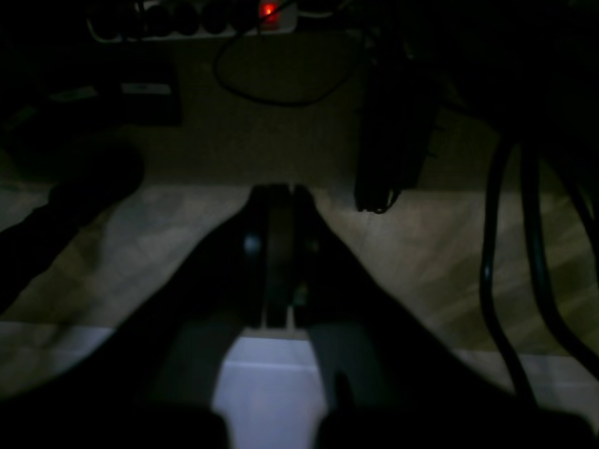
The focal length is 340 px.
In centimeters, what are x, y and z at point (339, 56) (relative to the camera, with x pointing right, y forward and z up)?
(5.4, 47.6, 23.3)

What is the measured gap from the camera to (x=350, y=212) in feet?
2.049

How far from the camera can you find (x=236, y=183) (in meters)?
0.585

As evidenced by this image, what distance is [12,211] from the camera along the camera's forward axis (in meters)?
0.591

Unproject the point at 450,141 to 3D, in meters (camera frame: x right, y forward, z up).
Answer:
(0.237, 0.558, 0.132)

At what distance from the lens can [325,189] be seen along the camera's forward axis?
59.5cm

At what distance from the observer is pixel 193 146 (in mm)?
547

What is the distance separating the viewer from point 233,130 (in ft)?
1.746

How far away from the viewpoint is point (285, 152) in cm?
55.4

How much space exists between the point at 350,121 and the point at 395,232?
243 mm

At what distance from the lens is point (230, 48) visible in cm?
46.7

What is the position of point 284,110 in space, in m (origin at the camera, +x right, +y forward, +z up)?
(-0.023, 0.515, 0.174)

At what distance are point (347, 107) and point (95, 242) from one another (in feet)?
1.786

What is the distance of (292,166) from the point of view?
0.569 meters

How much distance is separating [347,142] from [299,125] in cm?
8.0

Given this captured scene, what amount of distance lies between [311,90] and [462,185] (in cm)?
31.2

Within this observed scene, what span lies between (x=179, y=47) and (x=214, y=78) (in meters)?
0.062

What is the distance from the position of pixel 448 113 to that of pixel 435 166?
0.091 m
